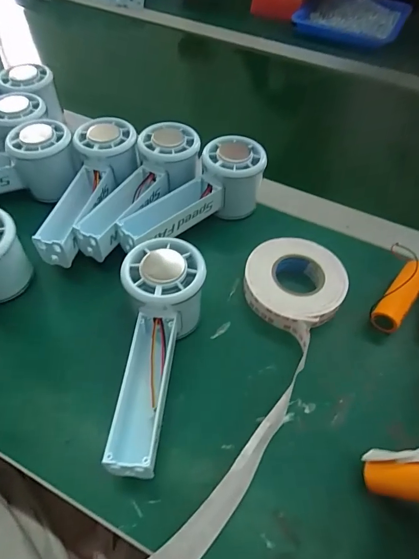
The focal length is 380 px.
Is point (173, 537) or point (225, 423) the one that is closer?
point (173, 537)

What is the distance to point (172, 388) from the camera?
0.896 ft

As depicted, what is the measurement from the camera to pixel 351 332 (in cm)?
30.7

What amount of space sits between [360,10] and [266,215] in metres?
0.599

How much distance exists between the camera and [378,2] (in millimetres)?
734

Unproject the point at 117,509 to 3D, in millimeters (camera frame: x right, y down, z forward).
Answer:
(-54, 136, 227)

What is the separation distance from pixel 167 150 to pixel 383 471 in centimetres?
29.0

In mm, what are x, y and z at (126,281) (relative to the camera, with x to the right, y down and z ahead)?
(-56, 1, 259)

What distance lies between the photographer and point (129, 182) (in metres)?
0.349

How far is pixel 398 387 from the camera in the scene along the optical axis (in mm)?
284

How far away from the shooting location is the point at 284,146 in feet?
3.761

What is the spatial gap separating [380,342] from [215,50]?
0.850 m

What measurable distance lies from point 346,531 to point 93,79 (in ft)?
4.139

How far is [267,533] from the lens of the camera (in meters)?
0.222

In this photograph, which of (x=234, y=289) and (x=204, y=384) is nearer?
(x=204, y=384)

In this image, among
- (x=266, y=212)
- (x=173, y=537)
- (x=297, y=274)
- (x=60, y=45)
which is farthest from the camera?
(x=60, y=45)

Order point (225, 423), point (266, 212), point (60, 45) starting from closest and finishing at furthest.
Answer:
point (225, 423), point (266, 212), point (60, 45)

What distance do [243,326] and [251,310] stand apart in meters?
0.016

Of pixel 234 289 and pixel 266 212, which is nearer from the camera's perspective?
pixel 234 289

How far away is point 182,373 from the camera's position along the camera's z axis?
28.0 centimetres

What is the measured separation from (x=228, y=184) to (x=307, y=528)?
25.9 cm

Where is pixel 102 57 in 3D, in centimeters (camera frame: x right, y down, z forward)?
(-29.6, -61.2, 105.9)

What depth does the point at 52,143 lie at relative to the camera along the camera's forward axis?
1.134 ft
